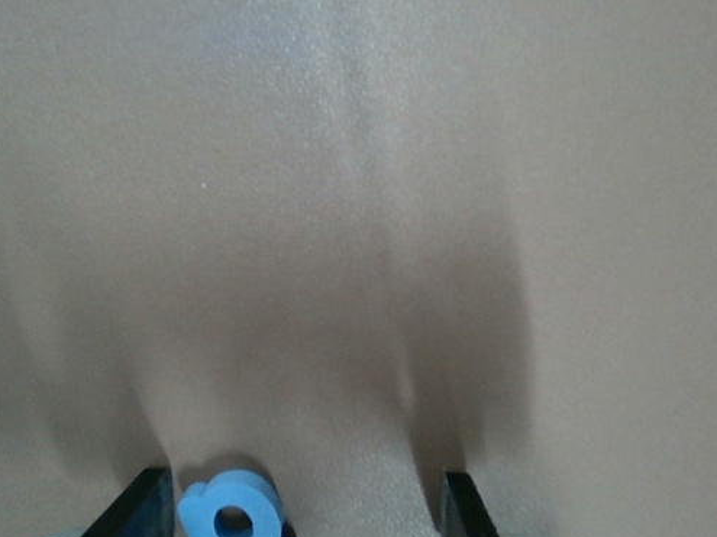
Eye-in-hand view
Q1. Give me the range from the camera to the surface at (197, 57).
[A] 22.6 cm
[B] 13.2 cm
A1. [B]

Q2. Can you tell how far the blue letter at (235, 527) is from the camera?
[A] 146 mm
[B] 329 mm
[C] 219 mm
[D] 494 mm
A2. [A]

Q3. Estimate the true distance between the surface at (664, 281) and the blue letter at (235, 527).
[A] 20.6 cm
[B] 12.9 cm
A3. [B]

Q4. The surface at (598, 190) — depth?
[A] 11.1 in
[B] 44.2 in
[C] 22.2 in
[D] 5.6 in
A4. [D]

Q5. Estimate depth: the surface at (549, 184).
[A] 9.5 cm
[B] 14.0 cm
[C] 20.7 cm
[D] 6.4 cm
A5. [B]

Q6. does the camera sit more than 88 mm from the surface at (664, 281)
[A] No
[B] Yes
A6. [B]

